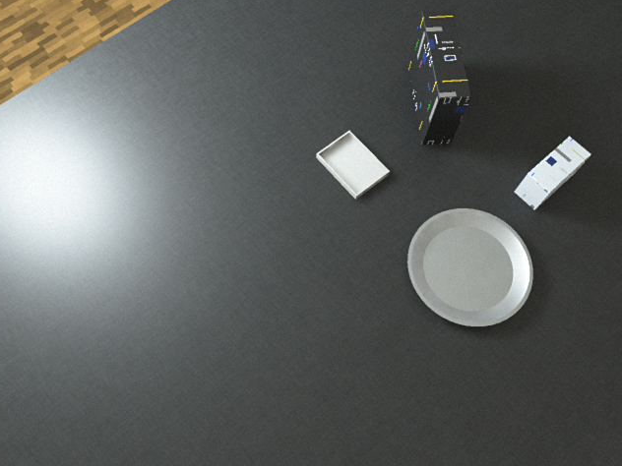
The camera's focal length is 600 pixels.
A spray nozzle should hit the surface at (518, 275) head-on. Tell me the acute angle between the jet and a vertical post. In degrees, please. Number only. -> 26
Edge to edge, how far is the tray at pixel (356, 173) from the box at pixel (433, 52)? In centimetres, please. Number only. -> 6.6
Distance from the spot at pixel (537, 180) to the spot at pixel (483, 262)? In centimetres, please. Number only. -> 12.1
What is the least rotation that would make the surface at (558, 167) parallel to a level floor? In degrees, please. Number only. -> 0
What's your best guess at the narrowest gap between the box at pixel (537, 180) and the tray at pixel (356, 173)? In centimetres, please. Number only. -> 16.6
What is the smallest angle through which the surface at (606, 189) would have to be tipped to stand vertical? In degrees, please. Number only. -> 90
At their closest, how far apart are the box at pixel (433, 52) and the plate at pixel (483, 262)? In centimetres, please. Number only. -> 10.3
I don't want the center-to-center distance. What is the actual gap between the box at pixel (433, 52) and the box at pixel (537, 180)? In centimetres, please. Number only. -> 10.6
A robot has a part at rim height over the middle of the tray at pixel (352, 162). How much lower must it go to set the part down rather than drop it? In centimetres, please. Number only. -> 0.8
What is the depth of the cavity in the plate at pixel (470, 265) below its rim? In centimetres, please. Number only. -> 0.9
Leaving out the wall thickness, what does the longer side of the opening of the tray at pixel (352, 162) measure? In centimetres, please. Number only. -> 7.7
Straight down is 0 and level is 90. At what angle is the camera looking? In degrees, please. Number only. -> 23
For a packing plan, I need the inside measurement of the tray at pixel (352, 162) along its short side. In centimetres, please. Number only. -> 5.4
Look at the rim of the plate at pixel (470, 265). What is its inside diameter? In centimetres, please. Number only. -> 14.5
